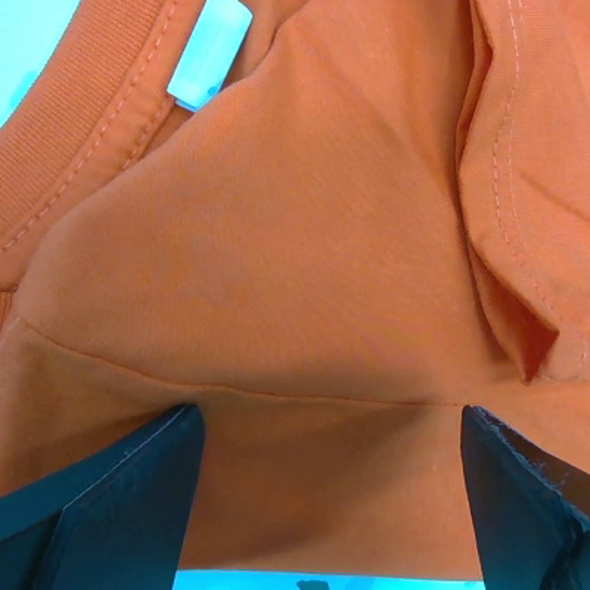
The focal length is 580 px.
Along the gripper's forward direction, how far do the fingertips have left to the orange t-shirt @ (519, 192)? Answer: 58 mm
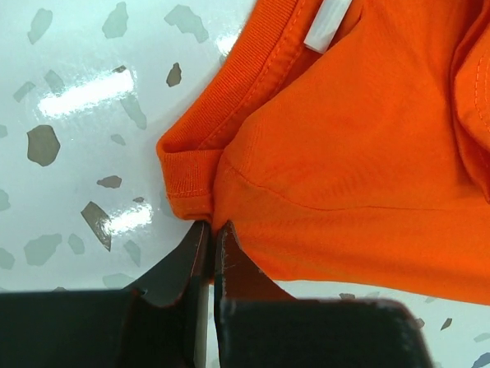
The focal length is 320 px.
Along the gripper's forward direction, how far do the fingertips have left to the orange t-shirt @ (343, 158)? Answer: 26 mm
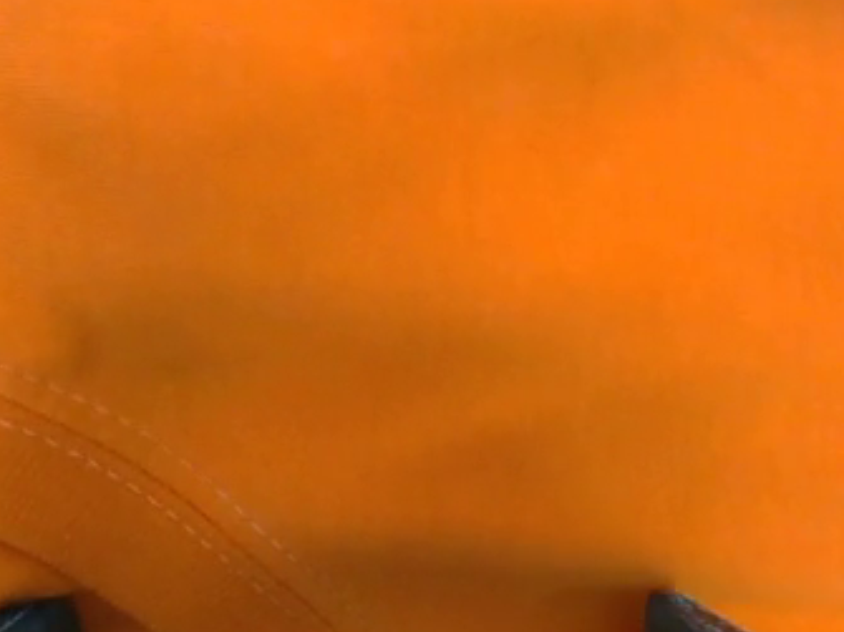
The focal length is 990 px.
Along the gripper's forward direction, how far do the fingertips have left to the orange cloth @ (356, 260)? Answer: 27 mm
